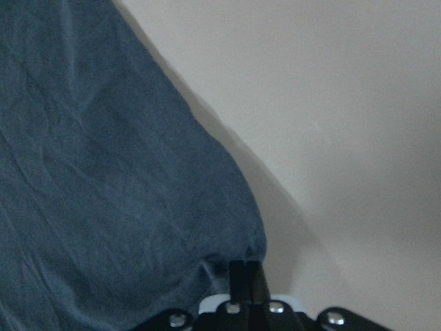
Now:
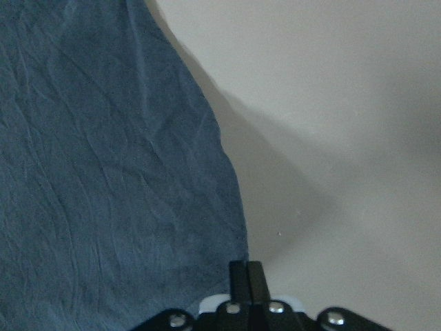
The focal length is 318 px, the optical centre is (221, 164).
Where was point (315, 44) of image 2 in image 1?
[279, 38]
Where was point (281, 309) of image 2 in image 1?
on the gripper
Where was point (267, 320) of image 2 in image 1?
on the gripper
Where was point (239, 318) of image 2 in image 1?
on the gripper
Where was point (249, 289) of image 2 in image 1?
on the gripper
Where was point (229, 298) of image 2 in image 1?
on the gripper
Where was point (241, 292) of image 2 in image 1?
on the gripper
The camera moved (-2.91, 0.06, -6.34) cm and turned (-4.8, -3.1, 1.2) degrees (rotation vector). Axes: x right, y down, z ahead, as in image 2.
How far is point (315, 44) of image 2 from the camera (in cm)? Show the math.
Same point in image 1: (279, 38)
Lens distortion: small
Corrected for the turn = (279, 38) rotated by (4.8, 3.1, -1.2) degrees = (296, 3)
Parallax in y = 3 - 44 = -41 px
Pixels from centre = 3 - 164 = -161 px
Depth = (focal length * move down - pixels from centre * move ahead) / parallax = (318 * 0.06 - (-161) * (-6.34)) / (-41) = (19.08 - 1020.74) / (-41) = -1001.66 / (-41) = 24.4 cm
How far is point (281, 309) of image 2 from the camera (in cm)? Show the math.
Same point in image 1: it moves with the camera, so can't triangulate
Depth ~ 10.7 cm
